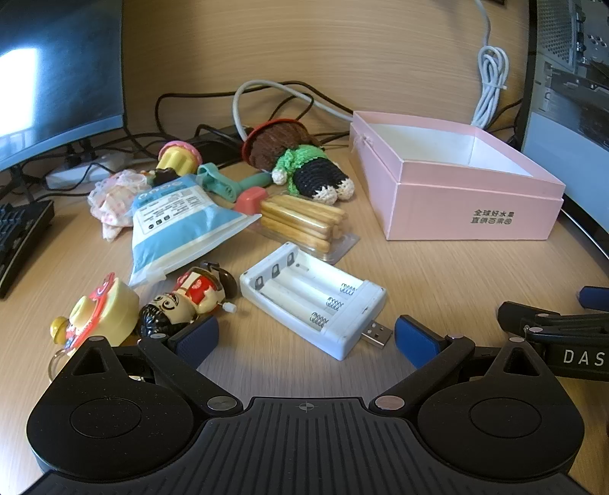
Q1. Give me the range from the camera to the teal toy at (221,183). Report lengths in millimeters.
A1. 277 mm.

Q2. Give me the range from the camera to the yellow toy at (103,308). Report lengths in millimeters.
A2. 116 mm.

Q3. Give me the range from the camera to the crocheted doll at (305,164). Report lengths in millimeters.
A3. 258 mm.

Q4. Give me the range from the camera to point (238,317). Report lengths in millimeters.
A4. 163 mm.

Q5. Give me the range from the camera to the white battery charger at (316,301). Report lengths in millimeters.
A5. 165 mm.

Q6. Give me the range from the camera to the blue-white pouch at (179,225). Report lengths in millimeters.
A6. 177 mm.

